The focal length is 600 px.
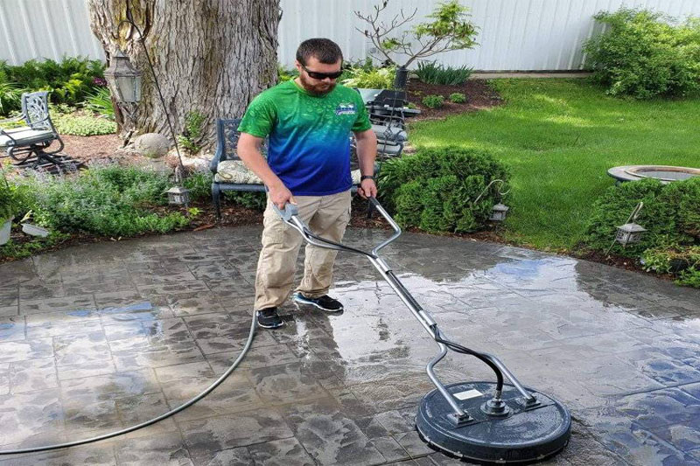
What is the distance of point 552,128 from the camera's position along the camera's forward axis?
9.87 metres

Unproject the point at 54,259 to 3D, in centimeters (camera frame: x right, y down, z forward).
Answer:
(-239, 21, 484)

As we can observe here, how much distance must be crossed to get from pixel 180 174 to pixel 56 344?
2.93 meters

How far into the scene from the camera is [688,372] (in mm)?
3332

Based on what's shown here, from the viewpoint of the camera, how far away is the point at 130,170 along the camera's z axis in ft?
20.6

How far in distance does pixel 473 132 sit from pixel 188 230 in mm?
5386

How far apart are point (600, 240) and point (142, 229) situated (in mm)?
4088

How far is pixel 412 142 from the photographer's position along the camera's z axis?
883 cm

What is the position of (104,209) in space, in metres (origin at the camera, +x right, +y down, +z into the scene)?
(-2.24, -0.22, 5.44)

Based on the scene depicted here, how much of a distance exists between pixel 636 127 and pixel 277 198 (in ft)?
29.3

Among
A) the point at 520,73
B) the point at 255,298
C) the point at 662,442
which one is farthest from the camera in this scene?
the point at 520,73

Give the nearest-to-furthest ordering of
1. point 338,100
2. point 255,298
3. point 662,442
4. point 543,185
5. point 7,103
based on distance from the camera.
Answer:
point 662,442
point 338,100
point 255,298
point 543,185
point 7,103

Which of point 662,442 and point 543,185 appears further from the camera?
point 543,185

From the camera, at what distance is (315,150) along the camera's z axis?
333cm

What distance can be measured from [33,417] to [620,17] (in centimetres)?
1363

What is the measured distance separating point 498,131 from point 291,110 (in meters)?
6.94

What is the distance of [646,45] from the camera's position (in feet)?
39.0

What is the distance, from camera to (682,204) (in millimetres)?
4840

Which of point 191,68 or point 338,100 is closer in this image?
point 338,100

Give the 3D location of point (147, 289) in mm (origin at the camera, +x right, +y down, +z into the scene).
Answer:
(-1454, 408, 4285)

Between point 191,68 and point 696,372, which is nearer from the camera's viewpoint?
point 696,372

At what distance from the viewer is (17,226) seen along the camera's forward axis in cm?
537

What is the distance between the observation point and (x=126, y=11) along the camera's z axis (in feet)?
23.6
